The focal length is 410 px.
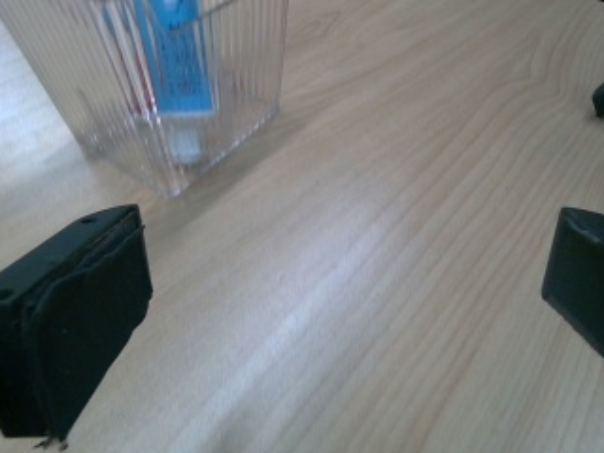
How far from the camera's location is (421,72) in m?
0.30

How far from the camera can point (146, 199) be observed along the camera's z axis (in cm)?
21.9

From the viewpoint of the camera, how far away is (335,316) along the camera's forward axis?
185 millimetres

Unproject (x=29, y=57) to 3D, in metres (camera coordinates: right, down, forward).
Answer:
(-0.131, -0.082, 0.203)

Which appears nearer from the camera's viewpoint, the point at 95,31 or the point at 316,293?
the point at 95,31

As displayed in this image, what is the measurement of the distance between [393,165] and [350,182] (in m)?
0.03

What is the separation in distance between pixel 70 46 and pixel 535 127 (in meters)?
0.28

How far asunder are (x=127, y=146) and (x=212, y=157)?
0.05m

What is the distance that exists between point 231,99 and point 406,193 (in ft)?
0.36

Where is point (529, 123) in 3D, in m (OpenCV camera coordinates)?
(0.158, -0.071, 0.275)

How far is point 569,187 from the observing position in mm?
241

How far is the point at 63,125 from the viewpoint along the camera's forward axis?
0.813ft

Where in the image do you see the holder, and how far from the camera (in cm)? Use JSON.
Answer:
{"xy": [233, 85], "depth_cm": 21.5}

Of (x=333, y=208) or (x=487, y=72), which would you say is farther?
(x=487, y=72)

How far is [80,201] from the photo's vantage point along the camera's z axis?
216mm

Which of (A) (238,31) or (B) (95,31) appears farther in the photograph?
(A) (238,31)

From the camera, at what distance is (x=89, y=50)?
0.548 feet

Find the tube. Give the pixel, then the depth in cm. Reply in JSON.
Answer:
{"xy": [176, 57], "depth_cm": 17.4}

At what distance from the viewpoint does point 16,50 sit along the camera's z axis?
288 millimetres
